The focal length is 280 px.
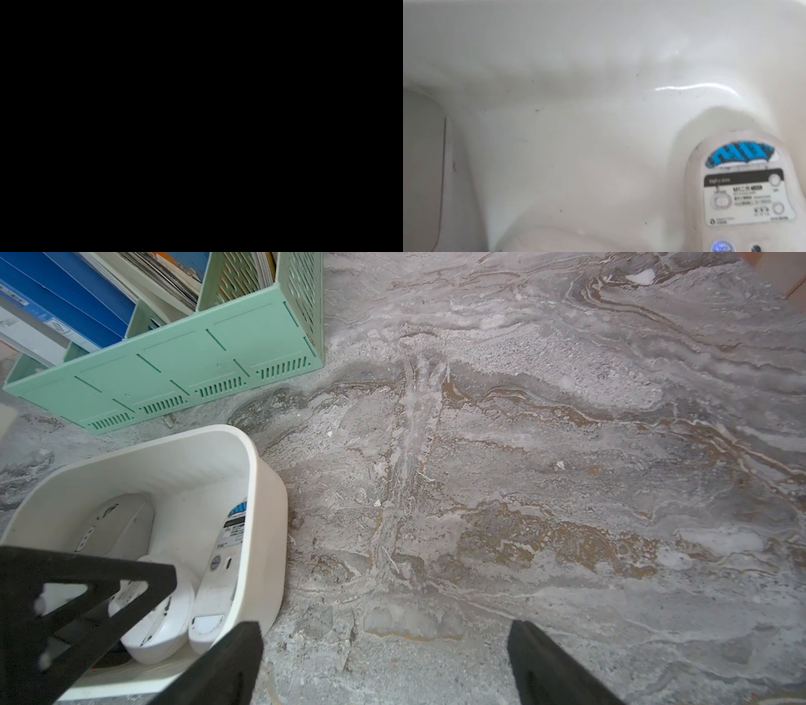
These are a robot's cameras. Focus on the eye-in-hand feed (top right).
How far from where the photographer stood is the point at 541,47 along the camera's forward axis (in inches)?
4.66

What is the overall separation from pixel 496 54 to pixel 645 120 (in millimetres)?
68

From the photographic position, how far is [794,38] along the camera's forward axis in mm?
92

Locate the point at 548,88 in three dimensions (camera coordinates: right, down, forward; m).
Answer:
(-0.024, -0.016, 0.148)

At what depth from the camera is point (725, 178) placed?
0.123 m

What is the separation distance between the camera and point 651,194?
0.144 metres

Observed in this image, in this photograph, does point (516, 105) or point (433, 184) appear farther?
point (516, 105)

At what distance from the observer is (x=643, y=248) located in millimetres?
142

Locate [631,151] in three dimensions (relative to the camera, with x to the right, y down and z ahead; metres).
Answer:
(0.014, 0.013, 0.146)

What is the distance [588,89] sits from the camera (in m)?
0.148

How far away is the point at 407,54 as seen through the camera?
0.118 m

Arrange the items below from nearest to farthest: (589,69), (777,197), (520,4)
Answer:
(520,4) < (777,197) < (589,69)

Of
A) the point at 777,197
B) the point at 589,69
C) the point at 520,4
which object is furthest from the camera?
the point at 589,69

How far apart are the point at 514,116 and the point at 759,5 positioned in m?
0.114

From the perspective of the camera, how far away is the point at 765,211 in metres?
0.113

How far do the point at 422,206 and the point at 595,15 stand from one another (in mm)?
90

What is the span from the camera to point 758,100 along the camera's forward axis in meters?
0.144

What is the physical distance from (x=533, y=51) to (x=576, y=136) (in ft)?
0.140

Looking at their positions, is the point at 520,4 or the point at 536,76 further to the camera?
the point at 536,76

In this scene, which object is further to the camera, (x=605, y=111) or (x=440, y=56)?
(x=605, y=111)

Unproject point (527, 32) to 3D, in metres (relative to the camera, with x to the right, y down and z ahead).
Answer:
(-0.023, -0.028, 0.107)

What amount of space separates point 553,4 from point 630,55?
43 mm

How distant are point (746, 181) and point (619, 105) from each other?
0.235 feet
